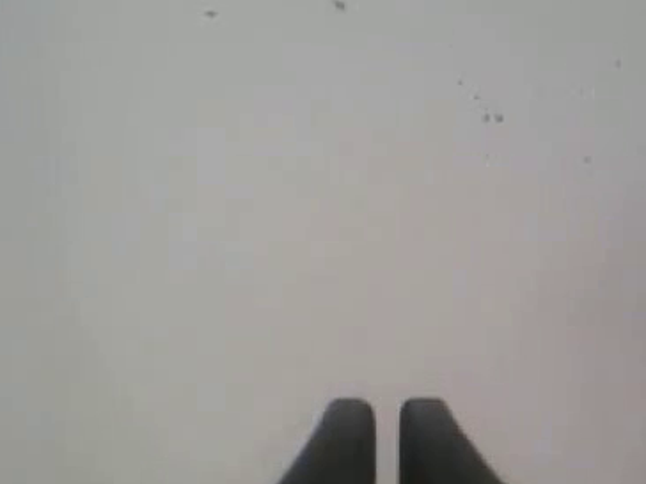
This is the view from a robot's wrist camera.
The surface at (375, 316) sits 0.648 meters from the camera.
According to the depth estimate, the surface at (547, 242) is 0.630 meters from the camera.
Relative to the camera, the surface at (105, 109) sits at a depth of 0.641 meters.
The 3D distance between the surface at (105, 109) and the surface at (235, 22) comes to 0.111 meters.
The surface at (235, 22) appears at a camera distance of 0.625 meters.
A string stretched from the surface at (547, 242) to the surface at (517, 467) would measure 0.178 meters.
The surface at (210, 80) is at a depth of 0.632 meters.
